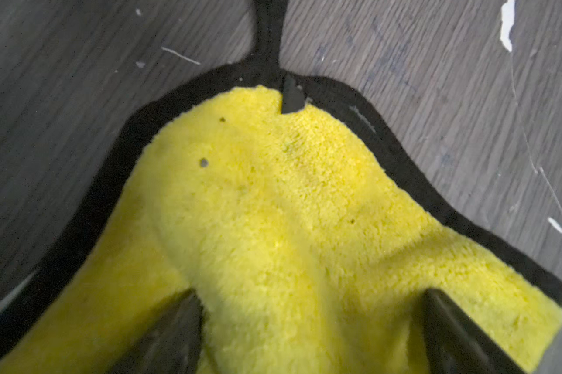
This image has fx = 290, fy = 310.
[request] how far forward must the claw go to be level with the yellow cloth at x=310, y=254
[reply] 0.6 cm
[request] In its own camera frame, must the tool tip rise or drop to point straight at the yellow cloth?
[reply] Up
